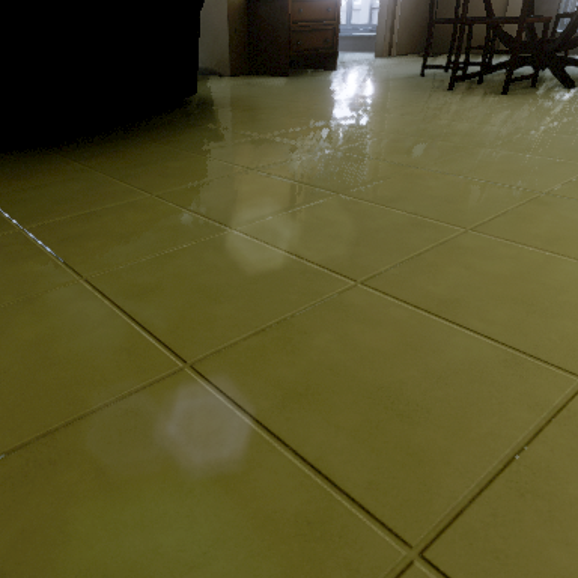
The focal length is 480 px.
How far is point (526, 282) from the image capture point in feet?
4.00

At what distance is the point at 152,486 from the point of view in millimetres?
652

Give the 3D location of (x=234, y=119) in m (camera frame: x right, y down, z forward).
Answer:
(-0.39, -1.13, 3.28)

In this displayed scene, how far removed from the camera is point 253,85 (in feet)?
16.6

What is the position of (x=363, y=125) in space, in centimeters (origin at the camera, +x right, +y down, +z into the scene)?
(42, -96, 299)

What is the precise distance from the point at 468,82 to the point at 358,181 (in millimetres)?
3373

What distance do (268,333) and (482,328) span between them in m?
0.44

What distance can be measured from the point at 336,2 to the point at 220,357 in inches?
233

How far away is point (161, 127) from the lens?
3.10m

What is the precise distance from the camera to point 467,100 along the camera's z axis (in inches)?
148

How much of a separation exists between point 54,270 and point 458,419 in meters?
1.06

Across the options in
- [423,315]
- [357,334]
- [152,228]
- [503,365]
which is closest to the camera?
[503,365]

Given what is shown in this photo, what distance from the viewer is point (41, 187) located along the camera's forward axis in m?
1.95

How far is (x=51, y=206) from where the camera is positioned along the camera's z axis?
1.73 meters

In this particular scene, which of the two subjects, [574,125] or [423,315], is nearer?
[423,315]

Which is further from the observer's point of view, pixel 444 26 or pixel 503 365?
pixel 444 26

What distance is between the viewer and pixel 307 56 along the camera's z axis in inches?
226

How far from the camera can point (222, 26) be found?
5696 millimetres

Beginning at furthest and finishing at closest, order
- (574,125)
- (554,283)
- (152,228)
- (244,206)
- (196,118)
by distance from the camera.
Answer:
(196,118) → (574,125) → (244,206) → (152,228) → (554,283)

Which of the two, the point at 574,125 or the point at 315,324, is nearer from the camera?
the point at 315,324

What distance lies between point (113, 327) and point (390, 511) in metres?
0.67

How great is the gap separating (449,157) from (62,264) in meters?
1.75

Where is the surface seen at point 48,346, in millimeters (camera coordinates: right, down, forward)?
(-500, 121, 945)
